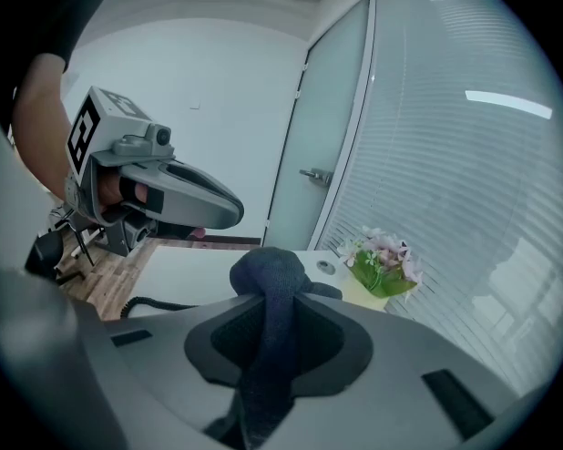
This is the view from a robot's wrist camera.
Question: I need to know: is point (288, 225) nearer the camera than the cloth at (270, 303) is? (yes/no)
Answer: no

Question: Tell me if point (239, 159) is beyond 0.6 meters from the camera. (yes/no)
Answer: yes

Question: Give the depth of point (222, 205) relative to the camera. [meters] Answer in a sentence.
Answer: The depth of point (222, 205) is 0.107 meters.

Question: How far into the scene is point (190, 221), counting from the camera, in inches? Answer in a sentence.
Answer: Along the camera's viewing axis, point (190, 221) is 4.0 inches out.

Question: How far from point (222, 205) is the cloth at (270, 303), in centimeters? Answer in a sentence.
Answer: Taking depth into account, the cloth at (270, 303) and point (222, 205) are 8.5 centimeters apart.

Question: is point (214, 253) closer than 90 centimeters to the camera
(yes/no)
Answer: yes

